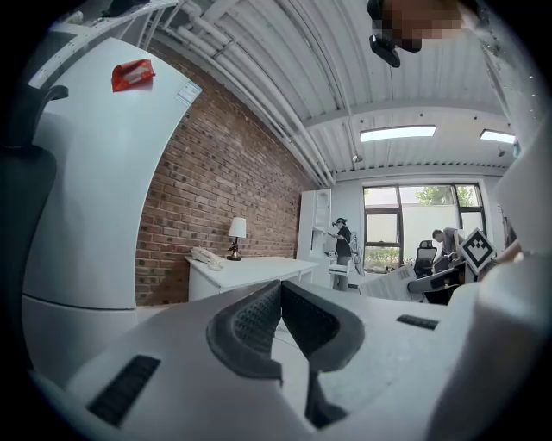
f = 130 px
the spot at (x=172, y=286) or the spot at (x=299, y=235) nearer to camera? The spot at (x=172, y=286)
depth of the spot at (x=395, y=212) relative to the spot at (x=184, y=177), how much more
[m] Approx. 1.71 m
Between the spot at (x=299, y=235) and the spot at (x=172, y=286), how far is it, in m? Approx. 1.87 m
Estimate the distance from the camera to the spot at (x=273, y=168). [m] Approx. 1.76 m
